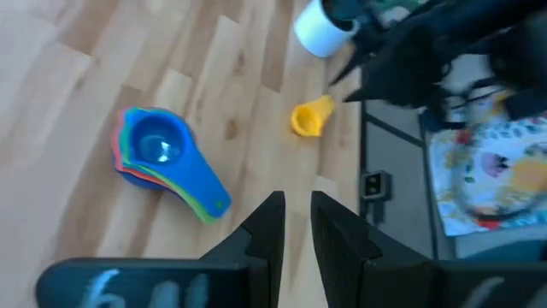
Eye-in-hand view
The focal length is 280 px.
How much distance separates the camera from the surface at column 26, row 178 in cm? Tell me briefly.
Its depth is about 27.4 centimetres.
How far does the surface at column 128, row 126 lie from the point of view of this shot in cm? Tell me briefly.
Roughly 27.4 centimetres.
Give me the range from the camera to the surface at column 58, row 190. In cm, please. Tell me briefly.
Roughly 28.3 centimetres from the viewpoint.
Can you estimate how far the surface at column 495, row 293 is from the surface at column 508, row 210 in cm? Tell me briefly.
approx 215.6 centimetres
